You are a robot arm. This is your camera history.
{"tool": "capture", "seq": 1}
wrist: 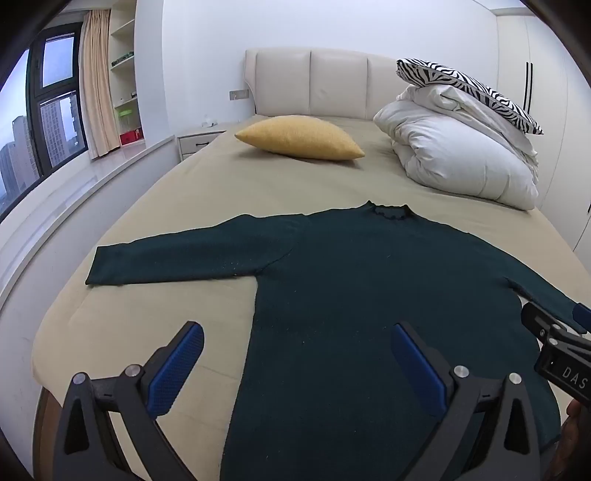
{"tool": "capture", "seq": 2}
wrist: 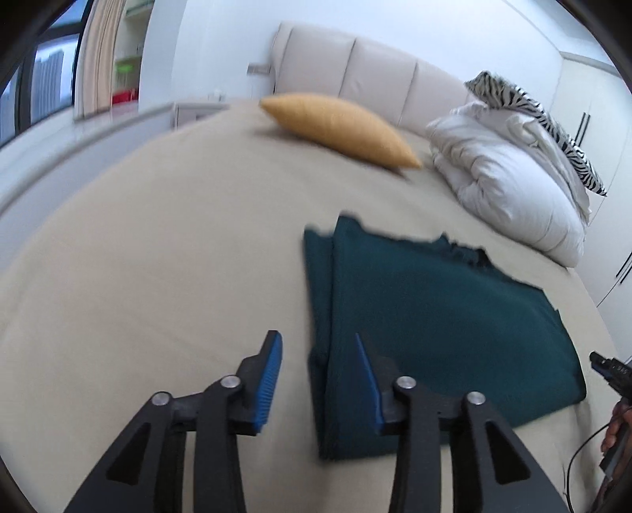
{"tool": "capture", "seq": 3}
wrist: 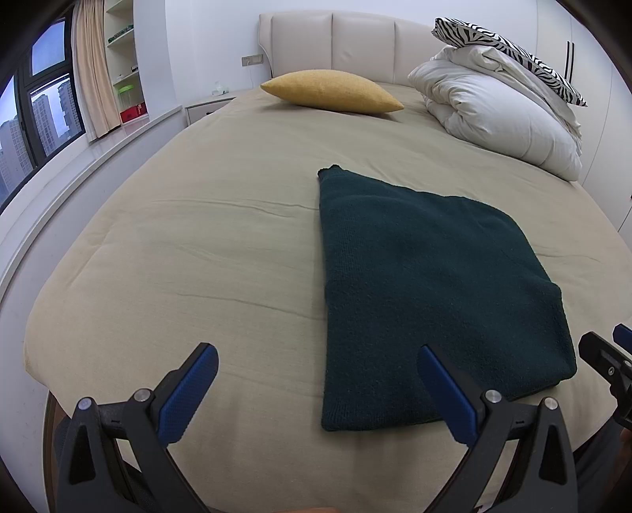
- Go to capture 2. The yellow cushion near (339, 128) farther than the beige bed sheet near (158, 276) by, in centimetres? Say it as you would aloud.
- thirty-one centimetres
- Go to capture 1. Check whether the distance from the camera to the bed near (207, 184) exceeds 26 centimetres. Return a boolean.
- true
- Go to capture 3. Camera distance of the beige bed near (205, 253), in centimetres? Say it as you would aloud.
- twenty-seven centimetres
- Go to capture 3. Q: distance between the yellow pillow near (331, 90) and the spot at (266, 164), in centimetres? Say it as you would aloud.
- thirty-eight centimetres
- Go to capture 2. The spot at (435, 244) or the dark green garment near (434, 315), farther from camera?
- the spot at (435, 244)
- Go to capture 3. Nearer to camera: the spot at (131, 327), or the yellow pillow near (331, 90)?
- the spot at (131, 327)
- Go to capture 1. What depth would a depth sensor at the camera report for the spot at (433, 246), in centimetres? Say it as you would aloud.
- thirty-seven centimetres
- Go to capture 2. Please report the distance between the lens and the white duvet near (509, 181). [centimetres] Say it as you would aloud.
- forty-one centimetres
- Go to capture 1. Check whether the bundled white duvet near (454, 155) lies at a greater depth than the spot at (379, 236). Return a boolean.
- true
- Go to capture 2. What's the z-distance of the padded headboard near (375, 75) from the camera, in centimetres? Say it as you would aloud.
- one hundred eighteen centimetres
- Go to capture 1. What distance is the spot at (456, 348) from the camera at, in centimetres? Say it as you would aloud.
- twenty-three centimetres
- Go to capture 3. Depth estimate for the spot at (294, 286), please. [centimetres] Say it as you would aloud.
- twenty-four centimetres
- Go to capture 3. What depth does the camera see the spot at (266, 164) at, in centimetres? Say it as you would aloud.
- forty centimetres
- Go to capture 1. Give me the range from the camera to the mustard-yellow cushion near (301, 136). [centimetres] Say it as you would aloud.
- sixty-five centimetres
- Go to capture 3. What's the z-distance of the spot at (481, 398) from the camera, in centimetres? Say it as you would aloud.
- six centimetres
